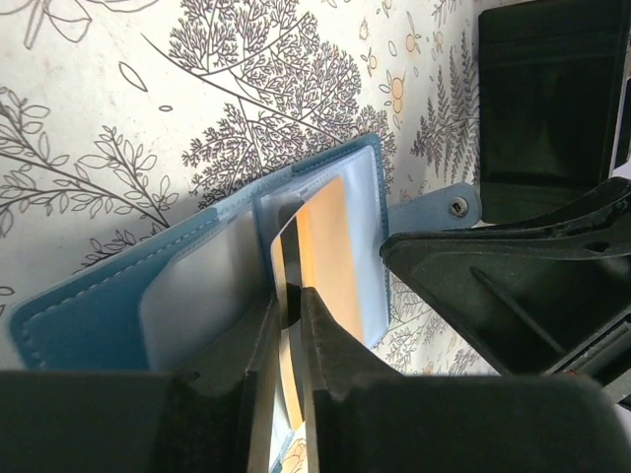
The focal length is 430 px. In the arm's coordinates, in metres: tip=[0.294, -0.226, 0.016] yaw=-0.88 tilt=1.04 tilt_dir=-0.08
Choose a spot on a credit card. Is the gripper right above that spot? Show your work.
Credit card: at (332, 246)
Where the gripper would land: (290, 294)
Error right in the image ≈ 0.025 m
Error up in the image ≈ 0.013 m
Image right, in the arm's axes = (cos(yaw), sin(yaw)) = (cos(-0.88), sin(-0.88)) = (0.637, -0.771)
Image up, in the arm's axes = (-sin(yaw), cos(yaw)) = (0.771, 0.637)
Move = error right × image right + error up × image up = 0.025 × (0.637, -0.771) + 0.013 × (0.771, 0.637) = (0.026, -0.011) m
Goal = tip + move = (0.294, -0.226) + (0.026, -0.011) = (0.320, -0.237) m
Length of the move = √(0.026² + (-0.011)²) = 0.028 m
Lined up (within 0.02 m)? 0.028 ≥ 0.02, so no
